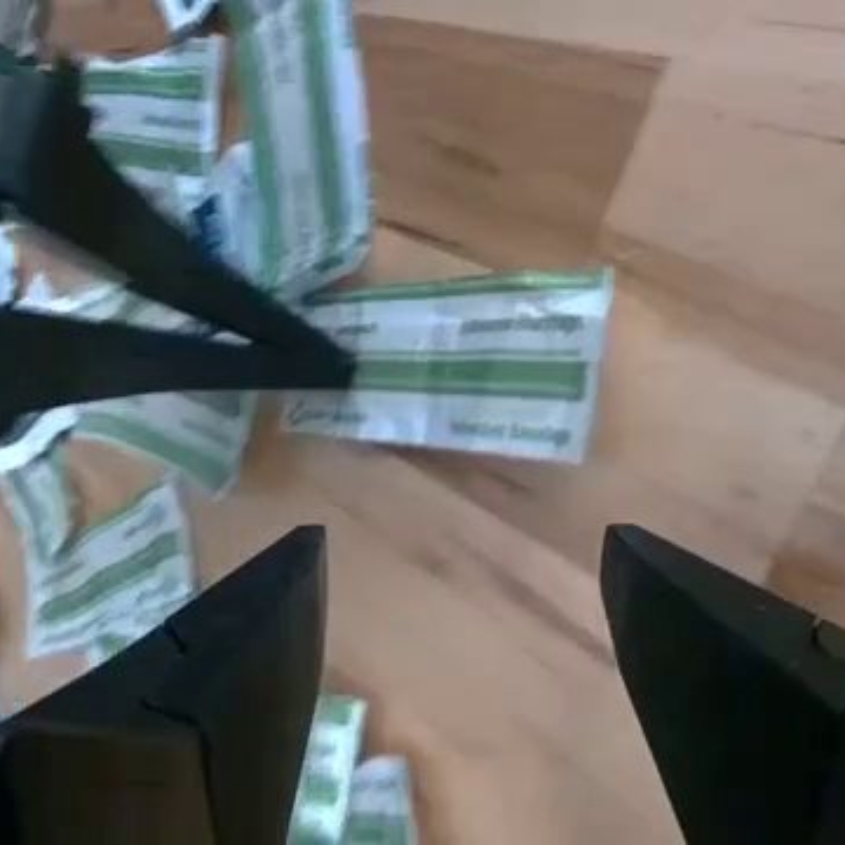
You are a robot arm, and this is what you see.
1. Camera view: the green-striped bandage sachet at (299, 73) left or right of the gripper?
My answer: left.
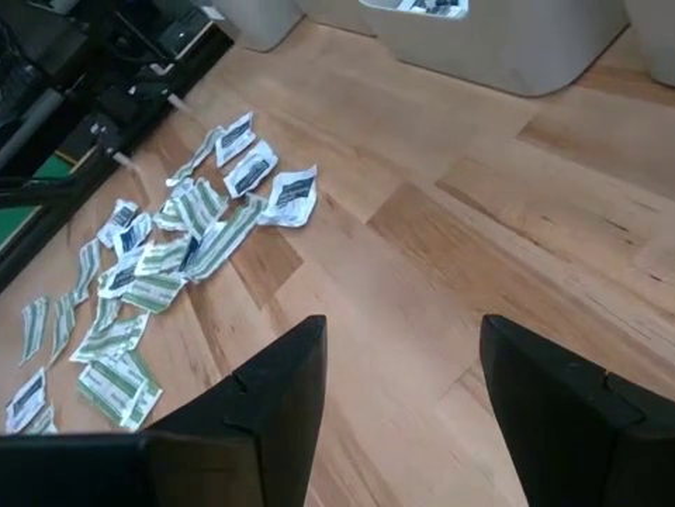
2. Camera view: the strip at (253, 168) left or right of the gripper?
My answer: left.
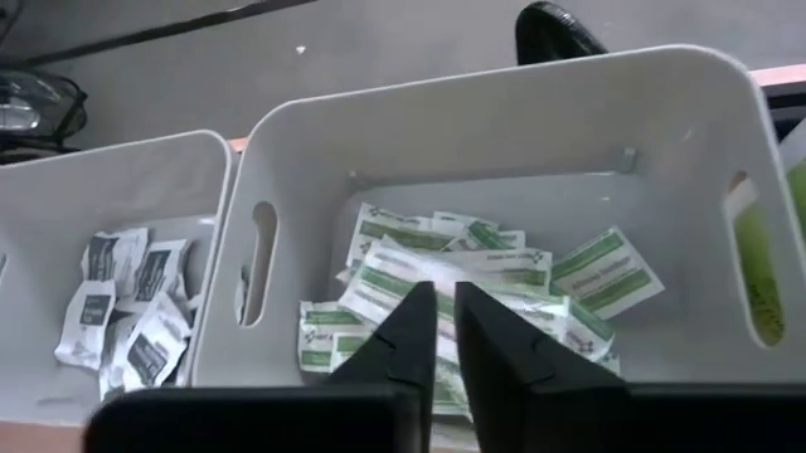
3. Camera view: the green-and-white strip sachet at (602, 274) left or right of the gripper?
My answer: right.
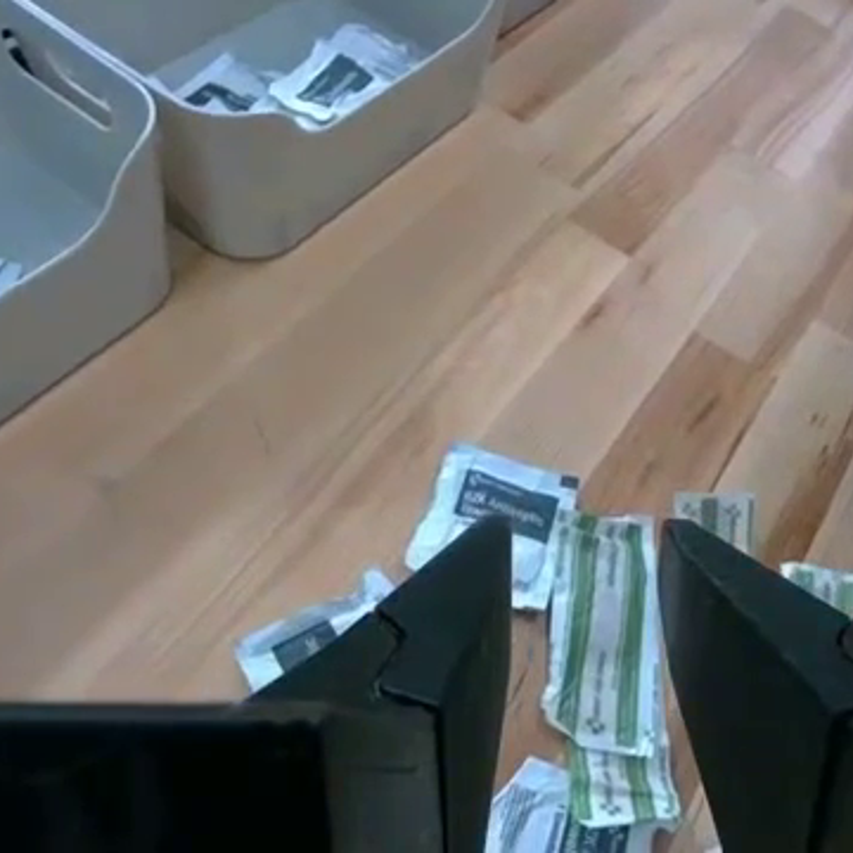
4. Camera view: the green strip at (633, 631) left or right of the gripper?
My answer: right.
